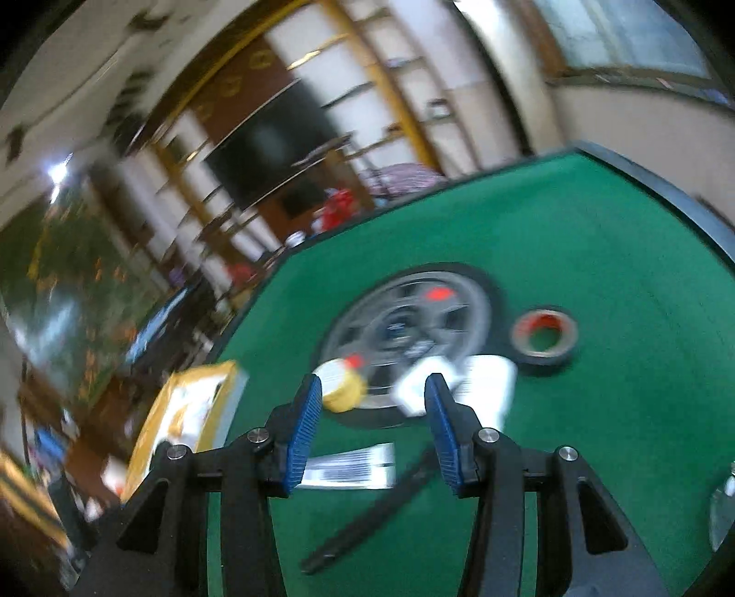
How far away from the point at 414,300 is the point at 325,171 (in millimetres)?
2084

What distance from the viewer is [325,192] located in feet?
7.205

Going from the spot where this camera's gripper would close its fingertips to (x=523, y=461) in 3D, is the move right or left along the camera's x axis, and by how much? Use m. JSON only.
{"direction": "right", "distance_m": 0.039}

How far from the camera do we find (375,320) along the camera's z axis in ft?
1.109

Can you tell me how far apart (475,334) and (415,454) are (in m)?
0.119

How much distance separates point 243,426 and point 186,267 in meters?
3.398

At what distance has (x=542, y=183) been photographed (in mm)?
388

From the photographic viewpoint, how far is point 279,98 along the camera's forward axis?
1.619m

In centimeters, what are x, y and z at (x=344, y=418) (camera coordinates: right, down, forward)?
(-2.3, 10.1, 25.0)

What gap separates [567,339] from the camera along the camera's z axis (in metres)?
0.171

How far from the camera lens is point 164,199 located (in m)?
2.317

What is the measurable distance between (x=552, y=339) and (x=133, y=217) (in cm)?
383.1

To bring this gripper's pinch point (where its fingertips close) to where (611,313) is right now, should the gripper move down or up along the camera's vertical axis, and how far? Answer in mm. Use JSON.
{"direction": "up", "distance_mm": 34}

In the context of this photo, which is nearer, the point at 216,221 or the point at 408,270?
the point at 408,270

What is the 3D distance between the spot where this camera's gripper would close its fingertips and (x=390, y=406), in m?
0.117

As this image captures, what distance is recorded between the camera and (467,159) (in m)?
1.826

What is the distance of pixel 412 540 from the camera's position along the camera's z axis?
0.450 ft

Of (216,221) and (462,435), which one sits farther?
(216,221)

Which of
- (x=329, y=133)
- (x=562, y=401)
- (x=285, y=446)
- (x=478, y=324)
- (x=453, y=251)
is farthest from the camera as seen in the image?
(x=329, y=133)

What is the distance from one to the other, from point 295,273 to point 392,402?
0.467m

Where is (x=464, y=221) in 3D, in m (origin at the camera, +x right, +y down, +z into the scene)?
(0.152, -0.142, 0.417)

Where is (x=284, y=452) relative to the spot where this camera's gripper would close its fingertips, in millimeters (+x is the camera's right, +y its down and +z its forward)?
(-24, 3, -61)

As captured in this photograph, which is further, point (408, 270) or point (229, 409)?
point (408, 270)

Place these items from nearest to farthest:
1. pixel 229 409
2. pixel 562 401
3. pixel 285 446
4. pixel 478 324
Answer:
pixel 285 446 → pixel 562 401 → pixel 478 324 → pixel 229 409

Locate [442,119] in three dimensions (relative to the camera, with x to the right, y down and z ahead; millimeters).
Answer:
(535, -1383, 1659)

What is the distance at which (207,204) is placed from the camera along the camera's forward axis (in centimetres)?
241.7

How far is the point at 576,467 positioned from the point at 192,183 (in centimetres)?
318.1
